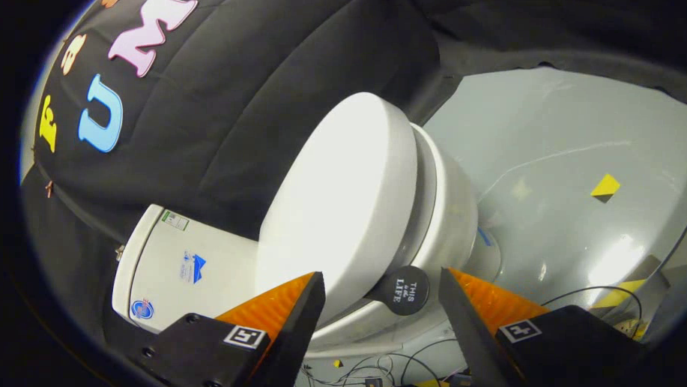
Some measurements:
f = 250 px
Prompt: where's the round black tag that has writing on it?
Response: it's between the gripper's two fingers, next to the toilet seat.

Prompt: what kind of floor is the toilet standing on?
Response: a shiny grey floor

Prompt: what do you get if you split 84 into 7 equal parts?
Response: each part is 12.

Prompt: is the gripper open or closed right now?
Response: it's open

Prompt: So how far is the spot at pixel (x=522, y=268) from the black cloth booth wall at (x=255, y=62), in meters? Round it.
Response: 0.83

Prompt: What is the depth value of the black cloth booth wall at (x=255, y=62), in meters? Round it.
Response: 0.59

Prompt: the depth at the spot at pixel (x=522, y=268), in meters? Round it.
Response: 0.27

